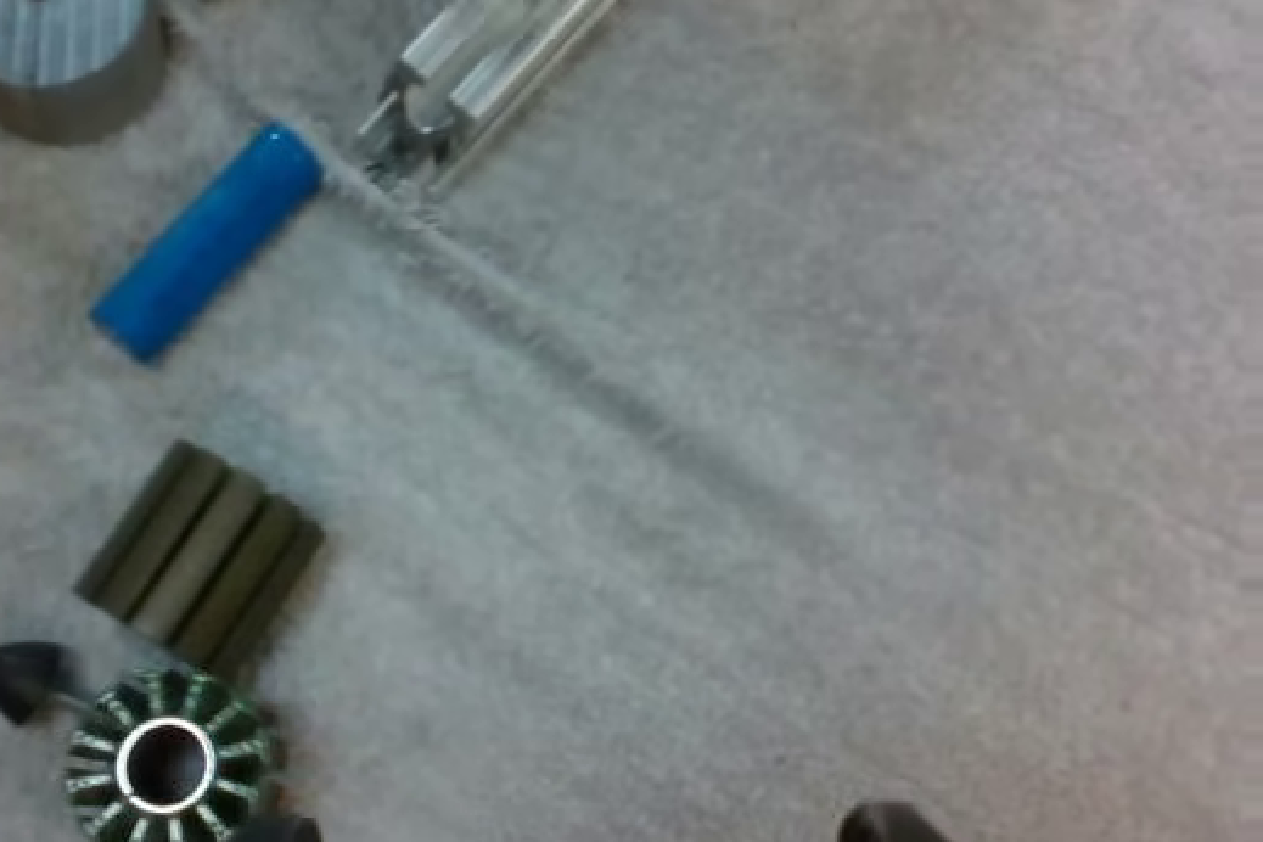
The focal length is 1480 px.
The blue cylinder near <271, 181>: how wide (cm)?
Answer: 1.9 centimeters
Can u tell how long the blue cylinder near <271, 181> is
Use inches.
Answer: 2.6 inches
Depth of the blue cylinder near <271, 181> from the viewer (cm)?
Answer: 35.3 centimeters
